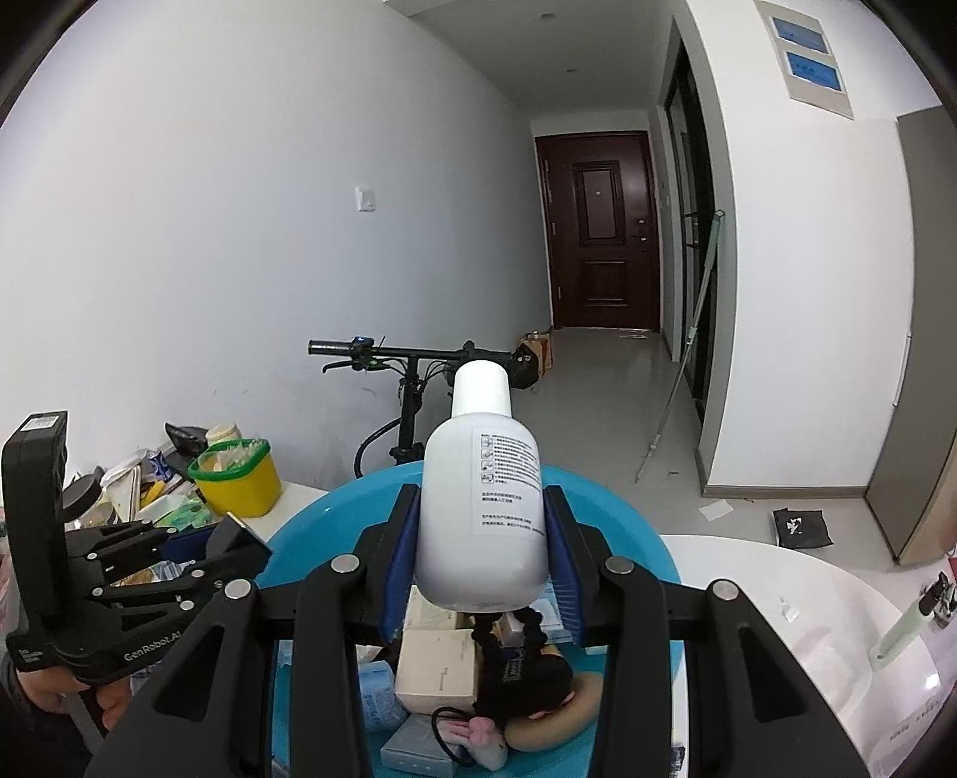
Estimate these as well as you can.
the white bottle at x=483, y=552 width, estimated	1.5 inches.
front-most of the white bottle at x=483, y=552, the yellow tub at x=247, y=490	The white bottle.
